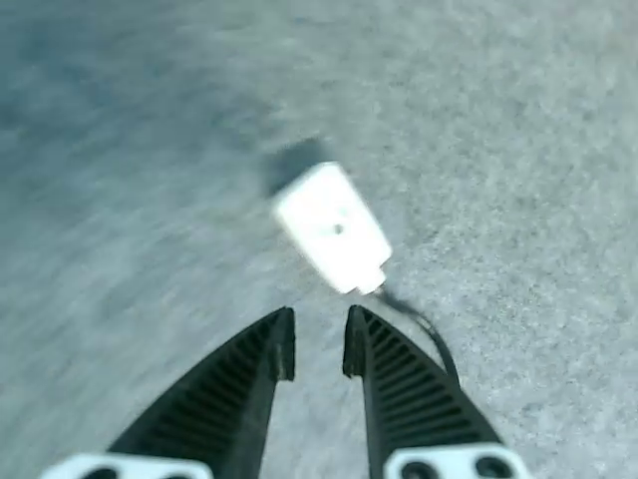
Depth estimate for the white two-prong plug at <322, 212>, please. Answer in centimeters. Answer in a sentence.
The white two-prong plug at <322, 212> appears at a camera distance of 21.2 cm.
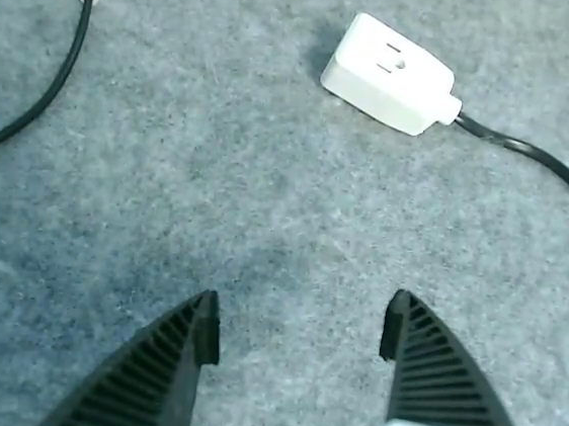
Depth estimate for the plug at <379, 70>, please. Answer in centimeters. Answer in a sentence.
The plug at <379, 70> appears at a camera distance of 18.7 cm.
